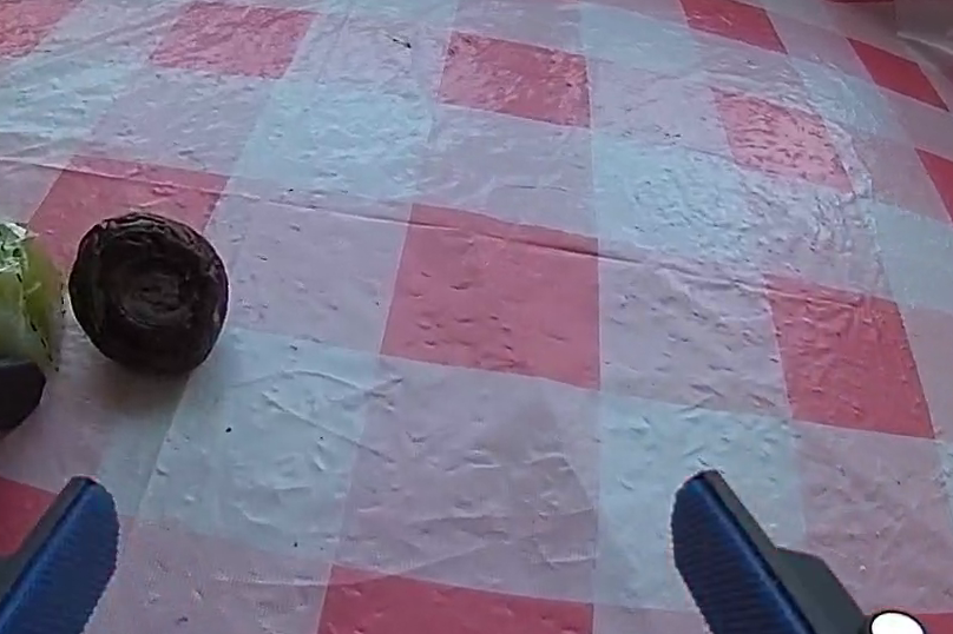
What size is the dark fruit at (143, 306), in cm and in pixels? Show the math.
Physical size ≈ 3.6 cm
Edges: (125, 365), (172, 220)
Size in the image = sqrt((172 - 125)^2 + (365 - 220)^2) = 152 px
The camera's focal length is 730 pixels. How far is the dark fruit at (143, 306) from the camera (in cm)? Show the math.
Depth = focal length * physical size / size in the image = 730 * 3.6 / 152 = 17.3 cm
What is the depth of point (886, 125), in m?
0.289
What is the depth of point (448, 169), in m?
0.231
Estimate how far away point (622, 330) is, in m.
0.193
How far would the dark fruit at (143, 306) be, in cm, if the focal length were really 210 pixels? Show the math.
Depth = focal length * physical size / size in the image = 210 * 3.6 / 152 = 5.0 cm
